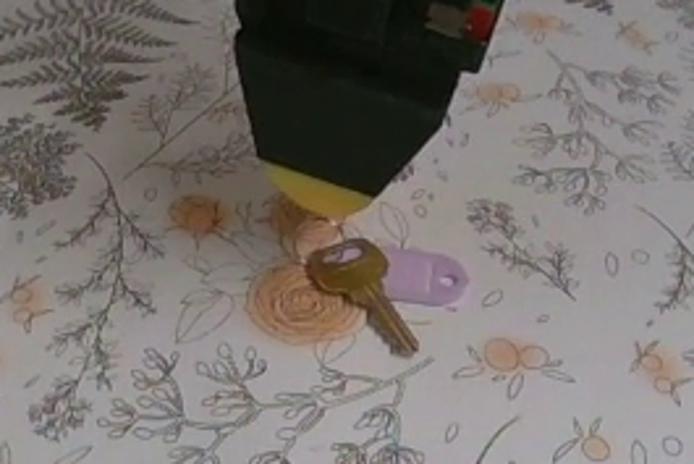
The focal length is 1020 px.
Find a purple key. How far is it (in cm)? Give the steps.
Pixel: (420, 276)
Opposite edges: (386, 273), (467, 280)
Size in the image = sqrt((467 - 386)**2 + (280 - 273)**2) = 81 px
Physical size ~ 2.7 cm
Depth = focal length * physical size / size in the image = 1020 * 2.7 / 81 = 34.0 cm
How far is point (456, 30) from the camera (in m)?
0.25
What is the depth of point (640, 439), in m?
0.30
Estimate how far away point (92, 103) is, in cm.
40.5
